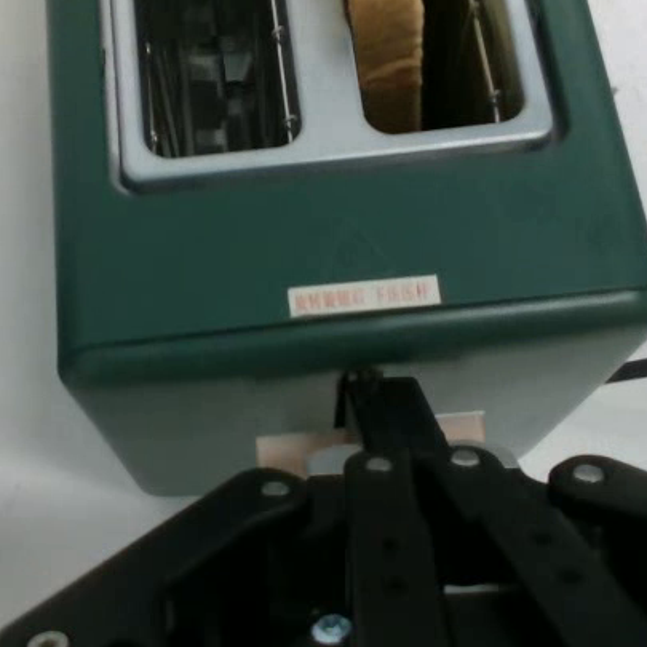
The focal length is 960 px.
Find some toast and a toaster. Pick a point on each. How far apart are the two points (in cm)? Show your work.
Toast: pixel (382, 32), depth ~ 20.7 cm
Toaster: pixel (358, 224), depth ~ 19.6 cm
Gap across the image ~ 4.3 cm
Depth gap = 20.7 - 19.6 = 1.1 cm
Total distance = sqrt(gap across the image**2 + depth gap**2) = sqrt(4.3**2 + 1.1**2) = 4.4 cm
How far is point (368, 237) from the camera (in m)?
0.195
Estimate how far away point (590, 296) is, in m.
0.191
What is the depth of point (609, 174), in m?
0.200
